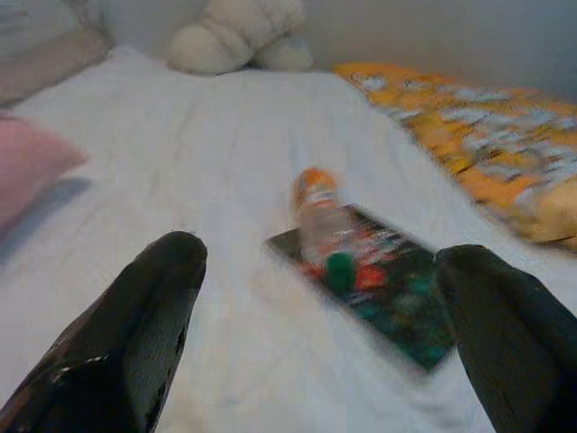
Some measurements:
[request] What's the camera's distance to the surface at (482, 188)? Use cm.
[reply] 56.8
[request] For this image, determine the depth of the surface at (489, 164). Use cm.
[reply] 64.7
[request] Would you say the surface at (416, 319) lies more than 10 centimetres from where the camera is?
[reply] yes
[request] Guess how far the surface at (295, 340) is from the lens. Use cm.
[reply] 30.4
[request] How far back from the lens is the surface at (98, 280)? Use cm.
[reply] 33.2
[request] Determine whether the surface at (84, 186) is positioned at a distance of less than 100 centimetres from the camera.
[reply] yes
